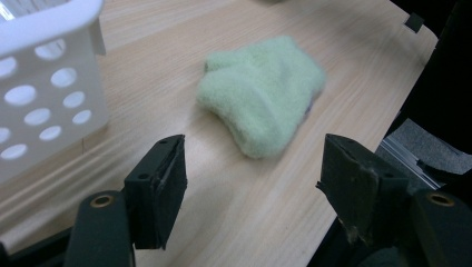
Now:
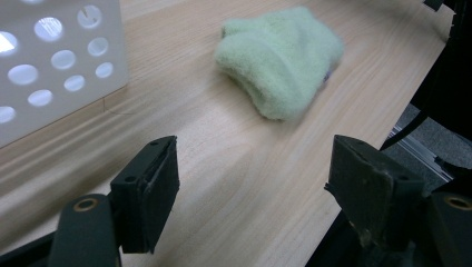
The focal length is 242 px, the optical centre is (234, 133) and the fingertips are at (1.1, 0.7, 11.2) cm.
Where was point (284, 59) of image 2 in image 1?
[265, 98]
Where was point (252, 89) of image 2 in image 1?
[233, 128]
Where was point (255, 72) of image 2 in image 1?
[236, 114]
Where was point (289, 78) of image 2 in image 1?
[270, 119]
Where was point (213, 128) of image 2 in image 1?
[194, 167]
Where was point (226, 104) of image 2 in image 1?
[208, 140]
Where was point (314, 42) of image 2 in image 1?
[296, 75]
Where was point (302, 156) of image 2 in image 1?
[281, 193]
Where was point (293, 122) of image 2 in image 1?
[273, 159]
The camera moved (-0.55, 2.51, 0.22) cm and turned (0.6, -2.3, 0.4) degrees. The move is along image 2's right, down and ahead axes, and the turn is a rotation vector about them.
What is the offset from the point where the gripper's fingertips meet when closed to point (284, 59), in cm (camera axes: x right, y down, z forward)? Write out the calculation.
Same point in image 1: (265, 98)
Lens distortion: small
Corrected for the turn = (265, 98) rotated by (-0.6, 2.3, -0.4) degrees = (275, 100)
Disparity in y = 100 − 59 = 41 px
Pixels from centre = 100 − 133 = -33 px
Depth = (focal length × move down − pixels from centre × move ahead) ÷ disparity = (242 × 2.51 − (-33) × 0.22) ÷ 41 = (607.42 − (-7.26)) ÷ 41 = 614.68 ÷ 41 = 15.0 cm
Right of the camera = (x − centre x) × depth ÷ focal length = (284 − 234) × 15.0 ÷ 242 = 3.1 cm
Down from the camera = (y − centre y) × depth ÷ focal length = (59 − 133) × 15.0 ÷ 242 = -4.6 cm
Offset = (right, down, depth) − fingertips = (3.1, -4.6, 15.0) − (1.1, 0.7, 11.2) = (2.0, -5.3, 3.8) cm
Would closing now pinch that exact spot? no
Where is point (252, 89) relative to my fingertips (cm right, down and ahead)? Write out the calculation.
Same point in image 1: (233, 128)
Lens distortion: small
Corrected for the turn = (233, 128) rotated by (-0.6, 2.3, -0.4) degrees = (243, 131)
Disparity in y = 131 − 89 = 42 px
Pixels from centre = 131 − 133 = -2 px
Depth = (focal length × move down − pixels from centre × move ahead) ÷ disparity = (242 × 2.51 − (-2) × 0.22) ÷ 42 = (607.42 − (-0.44)) ÷ 42 = 607.86 ÷ 42 = 14.5 cm
Right of the camera = (x − centre x) × depth ÷ focal length = (252 − 234) × 14.5 ÷ 242 = 1.1 cm
Down from the camera = (y − centre y) × depth ÷ focal length = (89 − 133) × 14.5 ÷ 242 = -2.6 cm
Offset = (right, down, depth) − fingertips = (1.1, -2.6, 14.5) − (1.1, 0.7, 11.2) = (0.0, -3.3, 3.3) cm
Would closing now pinch that exact spot? no
